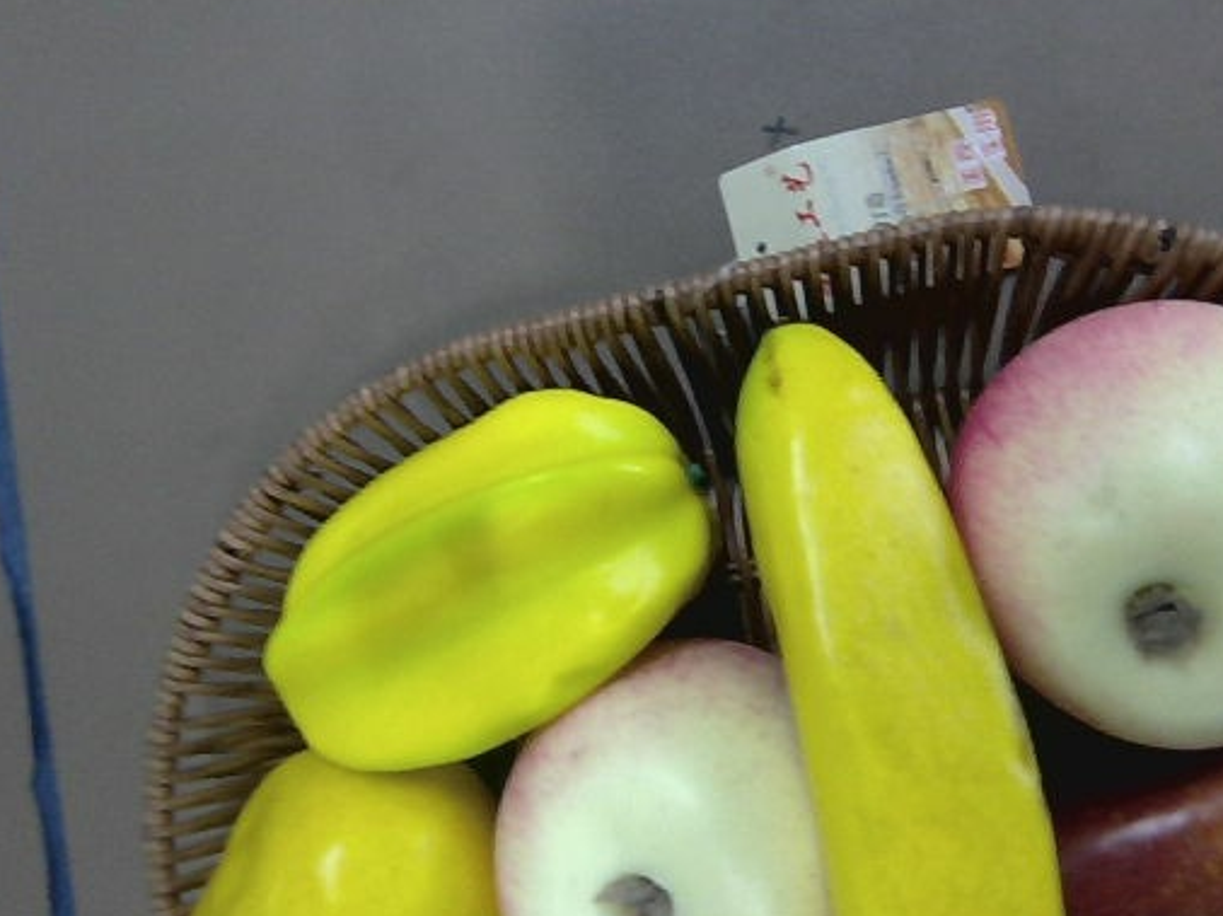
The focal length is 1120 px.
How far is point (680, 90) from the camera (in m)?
0.293
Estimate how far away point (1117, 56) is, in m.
0.273
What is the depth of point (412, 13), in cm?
30.7
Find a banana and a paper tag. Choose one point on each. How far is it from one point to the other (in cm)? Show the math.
Banana: at (924, 774), depth ≈ 18.5 cm
Paper tag: at (946, 160), depth ≈ 27.4 cm
Gap across the image ≈ 12.5 cm
Depth gap = 27.4 - 18.5 = 8.9 cm
Straight-line distance = sqrt(gap across the image^2 + depth gap^2) = sqrt(12.5^2 + 8.9^2) = 15.3 cm
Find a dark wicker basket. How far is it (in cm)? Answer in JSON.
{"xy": [941, 298], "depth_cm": 24.5}
